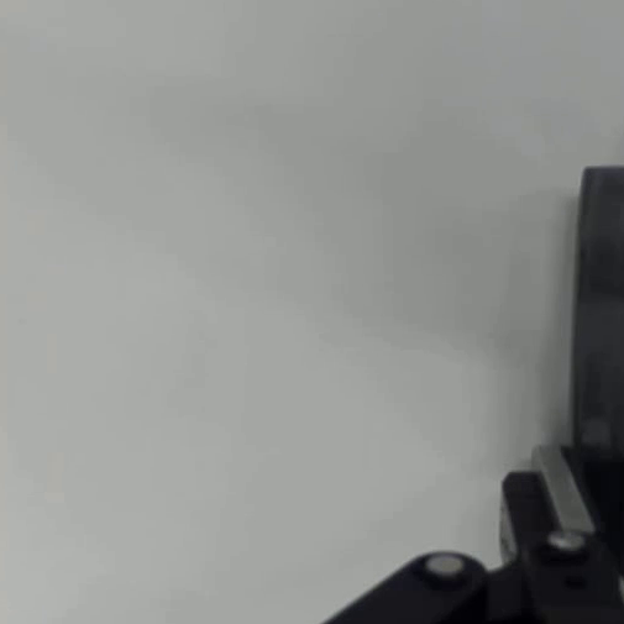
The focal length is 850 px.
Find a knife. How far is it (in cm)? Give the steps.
Location: (606, 303)
Edge pixels: (600, 449), (610, 167)
Size in the image = √((610 − 600)² + (449 − 167)²) = 282 px
Real size ≈ 5.2 cm
Distance = focal length × real size / size in the image = 850 × 5.2 / 282 = 15.7 cm
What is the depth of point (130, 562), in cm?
17.9
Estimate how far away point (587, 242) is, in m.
0.15
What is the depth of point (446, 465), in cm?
17.2
